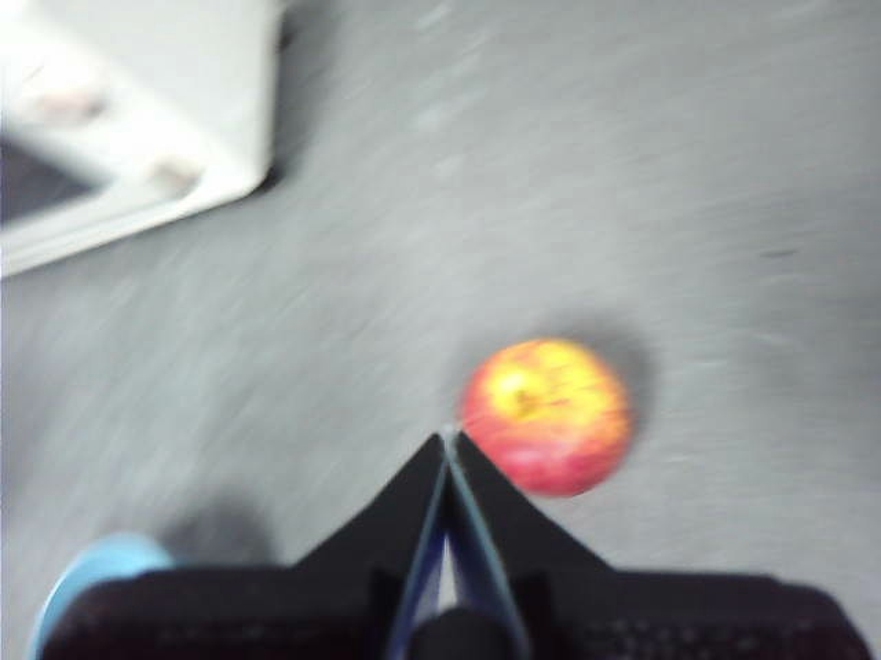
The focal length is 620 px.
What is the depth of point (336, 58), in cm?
50.5
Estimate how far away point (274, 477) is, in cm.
39.3
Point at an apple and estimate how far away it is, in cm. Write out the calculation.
Pixel: (545, 409)
Edge pixels: (493, 356), (609, 472)
Size in the image = sqrt((609 - 493)^2 + (472 - 356)^2) = 164 px
Physical size ≈ 7.6 cm
Distance = focal length * physical size / size in the image = 620 * 7.6 / 164 = 28.7 cm
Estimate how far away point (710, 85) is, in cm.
35.5
